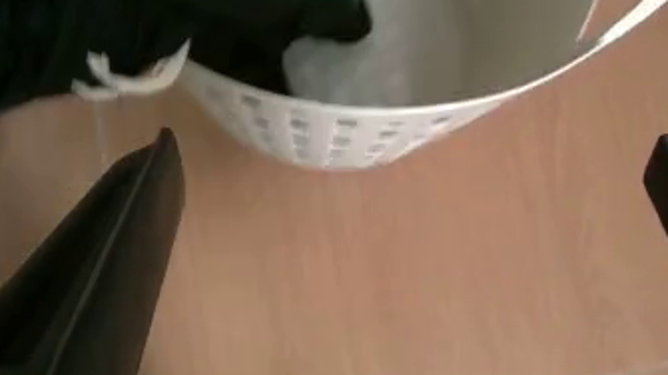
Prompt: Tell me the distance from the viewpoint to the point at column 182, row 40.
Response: ~0.396 metres

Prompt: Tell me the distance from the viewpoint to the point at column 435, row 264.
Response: ~0.711 metres

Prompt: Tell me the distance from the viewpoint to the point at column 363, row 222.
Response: ~0.716 metres

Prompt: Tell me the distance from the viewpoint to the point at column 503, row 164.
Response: ~0.735 metres

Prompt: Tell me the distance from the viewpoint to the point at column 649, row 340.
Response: ~0.708 metres

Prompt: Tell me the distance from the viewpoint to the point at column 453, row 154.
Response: ~0.733 metres

